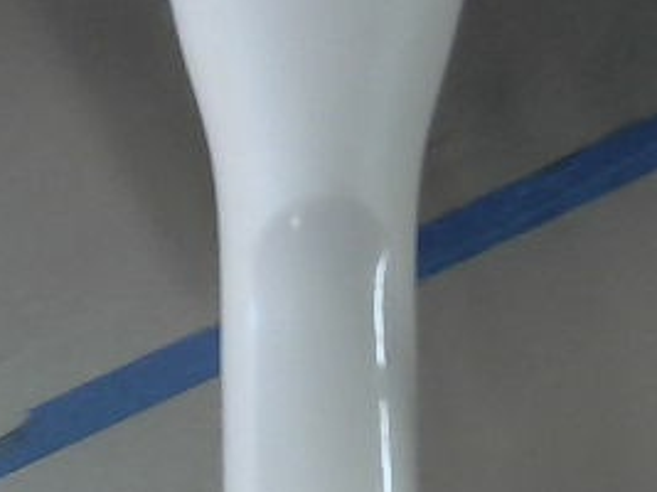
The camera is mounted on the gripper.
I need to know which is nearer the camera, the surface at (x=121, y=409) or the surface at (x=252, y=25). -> the surface at (x=252, y=25)
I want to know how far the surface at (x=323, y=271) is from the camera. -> 13.5 centimetres
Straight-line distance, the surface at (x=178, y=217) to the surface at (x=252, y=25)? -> 7.6 centimetres
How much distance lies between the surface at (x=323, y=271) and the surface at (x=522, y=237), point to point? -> 9.4 centimetres
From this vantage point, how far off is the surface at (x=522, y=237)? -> 22.0 centimetres
